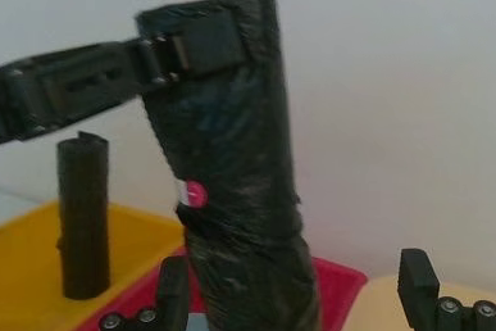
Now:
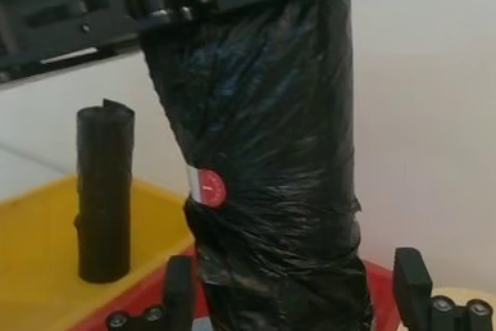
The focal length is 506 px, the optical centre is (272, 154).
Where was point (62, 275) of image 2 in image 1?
[47, 295]
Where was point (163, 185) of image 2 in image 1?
[135, 206]
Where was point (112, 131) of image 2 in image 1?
[89, 159]
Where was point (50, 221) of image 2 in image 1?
[33, 245]
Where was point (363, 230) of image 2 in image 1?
[319, 232]
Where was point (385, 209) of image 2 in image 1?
[337, 212]
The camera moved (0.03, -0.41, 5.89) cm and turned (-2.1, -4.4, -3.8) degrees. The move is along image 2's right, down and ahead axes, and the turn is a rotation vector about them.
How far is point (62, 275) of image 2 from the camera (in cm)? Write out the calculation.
Match in image 1: (47, 295)
Lens distortion: small
Without the rotation = (47, 295) rotated by (2.1, 4.4, 3.8) degrees = (86, 258)
Disparity in x = 86 - 62 = 24 px
Pixels from centre = 86 - 272 = -186 px
Depth = (focal length * move right - pixels from centre * move ahead) / disparity = (506 * 0.03 - (-186) * 5.89) / 24 = (15.18 - (-1095.54)) / 24 = 1110.72 / 24 = 46.3 cm
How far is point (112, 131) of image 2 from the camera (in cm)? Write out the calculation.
Match in image 1: (89, 159)
Lens distortion: small
Without the rotation = (89, 159) rotated by (2.1, 4.4, 3.8) degrees = (132, 130)
Disparity in x = 132 - 112 = 20 px
Pixels from centre = 132 - 272 = -140 px
Depth = (focal length * move right - pixels from centre * move ahead) / disparity = (506 * 0.03 - (-140) * 5.89) / 20 = (15.18 - (-824.6)) / 20 = 839.78 / 20 = 42.0 cm
